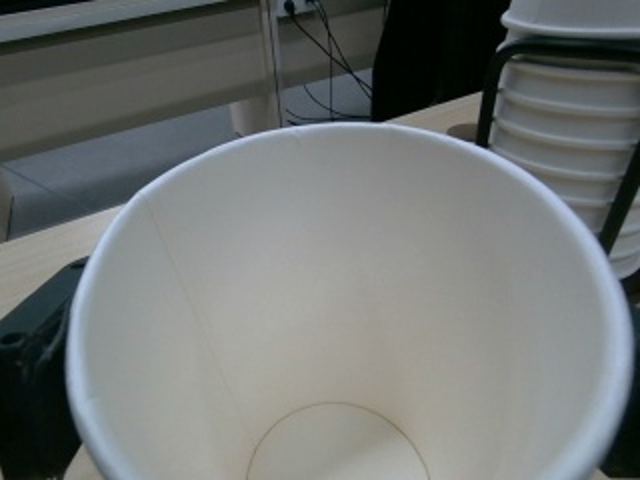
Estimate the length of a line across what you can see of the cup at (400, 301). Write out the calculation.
Physical size ≈ 7.7 cm
Edge pixels: (75, 301), (625, 301)
Size in pixels = 625 - 75 = 550 px
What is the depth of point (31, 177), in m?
1.88
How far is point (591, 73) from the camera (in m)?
0.17
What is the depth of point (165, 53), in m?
1.49
